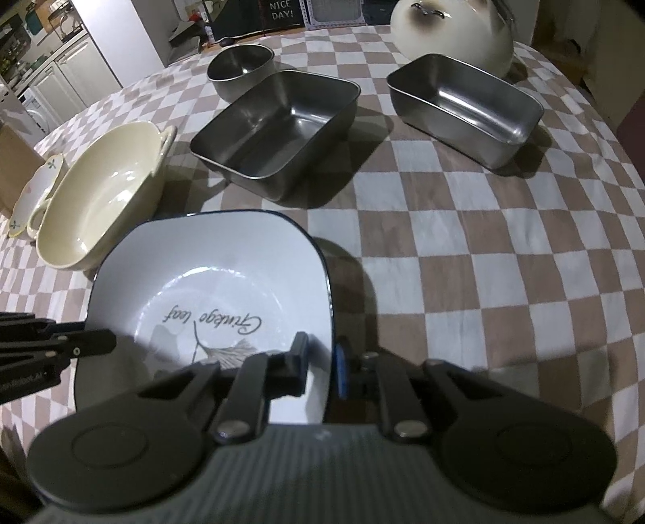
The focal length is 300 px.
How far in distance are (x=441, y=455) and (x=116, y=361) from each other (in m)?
0.214

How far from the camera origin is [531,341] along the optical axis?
164mm

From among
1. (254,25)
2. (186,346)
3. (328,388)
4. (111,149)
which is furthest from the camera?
(254,25)

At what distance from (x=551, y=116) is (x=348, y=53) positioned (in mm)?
283

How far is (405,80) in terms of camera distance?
238 mm

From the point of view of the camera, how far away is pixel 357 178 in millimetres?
237

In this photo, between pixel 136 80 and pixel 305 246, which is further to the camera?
pixel 136 80

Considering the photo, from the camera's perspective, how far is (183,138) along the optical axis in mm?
302

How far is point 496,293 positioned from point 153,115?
0.476 metres

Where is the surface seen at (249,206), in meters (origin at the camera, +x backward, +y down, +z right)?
(-0.241, -0.056, -0.061)

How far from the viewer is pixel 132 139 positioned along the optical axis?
0.849 ft

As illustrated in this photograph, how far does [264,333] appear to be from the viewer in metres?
0.176

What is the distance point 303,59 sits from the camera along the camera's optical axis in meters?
0.338

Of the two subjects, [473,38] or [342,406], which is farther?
[473,38]

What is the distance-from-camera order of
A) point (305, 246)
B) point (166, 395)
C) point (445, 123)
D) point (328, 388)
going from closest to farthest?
point (166, 395) < point (328, 388) < point (305, 246) < point (445, 123)

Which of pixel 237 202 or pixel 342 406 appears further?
pixel 237 202

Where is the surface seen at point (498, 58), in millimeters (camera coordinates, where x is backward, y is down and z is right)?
(-238, -254, 207)

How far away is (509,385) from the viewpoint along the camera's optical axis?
0.509 ft

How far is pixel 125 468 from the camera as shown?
0.120 feet

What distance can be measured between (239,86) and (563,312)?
37.7 cm

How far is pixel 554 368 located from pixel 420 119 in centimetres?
23.0

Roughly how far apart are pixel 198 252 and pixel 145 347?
0.263ft

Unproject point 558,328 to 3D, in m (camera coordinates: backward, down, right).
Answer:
(-0.162, 0.039, 0.168)
